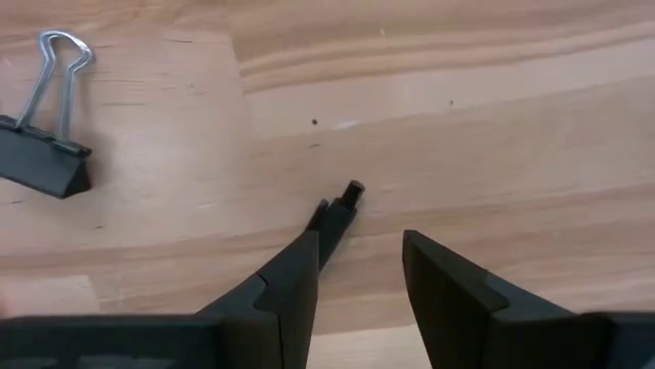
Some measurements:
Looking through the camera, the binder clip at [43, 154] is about 5 inches away.
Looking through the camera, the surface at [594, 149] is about 5 inches away.
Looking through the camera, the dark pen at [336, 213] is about 5 inches away.
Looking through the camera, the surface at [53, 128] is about 5 inches away.
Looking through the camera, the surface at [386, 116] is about 5 inches away.
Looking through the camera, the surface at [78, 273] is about 6 inches away.
